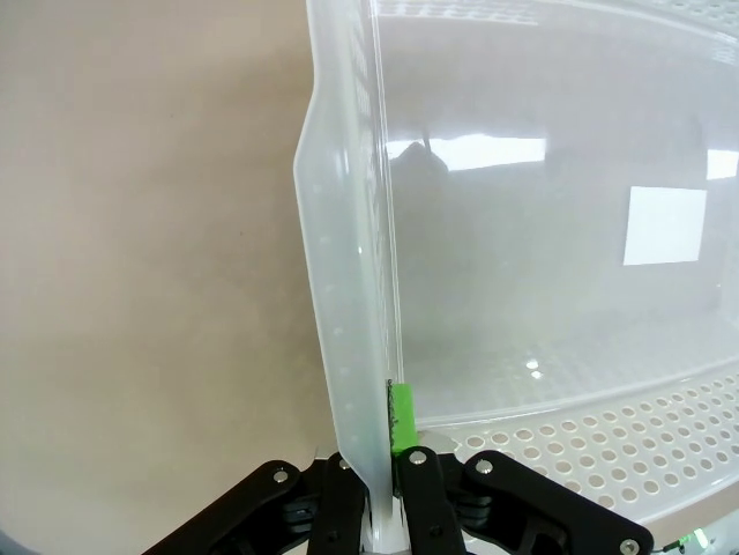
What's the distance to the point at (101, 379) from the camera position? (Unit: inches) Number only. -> 6.8
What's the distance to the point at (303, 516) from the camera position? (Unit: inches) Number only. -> 3.6
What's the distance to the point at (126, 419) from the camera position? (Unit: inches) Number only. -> 7.2
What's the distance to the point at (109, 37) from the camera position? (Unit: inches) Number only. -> 4.8
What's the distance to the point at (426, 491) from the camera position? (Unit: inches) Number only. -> 3.4
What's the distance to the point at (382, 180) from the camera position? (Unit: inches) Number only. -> 6.3
